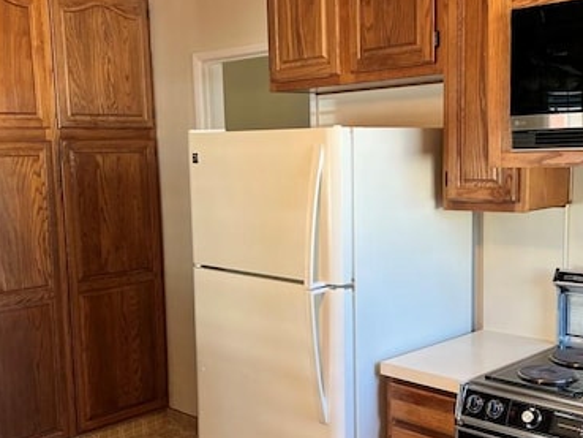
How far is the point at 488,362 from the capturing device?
2.34 metres

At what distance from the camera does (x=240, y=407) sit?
2599 mm

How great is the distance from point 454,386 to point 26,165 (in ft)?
7.52

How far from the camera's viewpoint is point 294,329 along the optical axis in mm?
2372

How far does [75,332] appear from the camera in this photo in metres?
3.73

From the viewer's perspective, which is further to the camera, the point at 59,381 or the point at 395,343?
the point at 59,381

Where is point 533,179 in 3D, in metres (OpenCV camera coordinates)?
(0.74, -0.12, 2.34)

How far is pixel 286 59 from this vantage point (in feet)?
9.60

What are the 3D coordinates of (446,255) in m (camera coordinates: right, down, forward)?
(0.53, 0.13, 2.61)

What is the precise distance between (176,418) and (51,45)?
2033mm

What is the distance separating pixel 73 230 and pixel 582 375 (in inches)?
97.3

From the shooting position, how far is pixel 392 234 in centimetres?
240

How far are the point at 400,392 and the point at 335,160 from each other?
741mm

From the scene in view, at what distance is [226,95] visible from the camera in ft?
14.0

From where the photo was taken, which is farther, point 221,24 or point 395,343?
point 221,24

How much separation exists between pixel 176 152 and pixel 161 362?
1.13 metres

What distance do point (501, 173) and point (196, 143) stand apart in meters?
1.04

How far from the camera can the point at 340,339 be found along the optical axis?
228cm

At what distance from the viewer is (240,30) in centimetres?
353

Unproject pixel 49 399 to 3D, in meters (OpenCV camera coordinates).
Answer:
(-1.17, 0.87, 3.66)

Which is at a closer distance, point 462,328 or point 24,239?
point 462,328
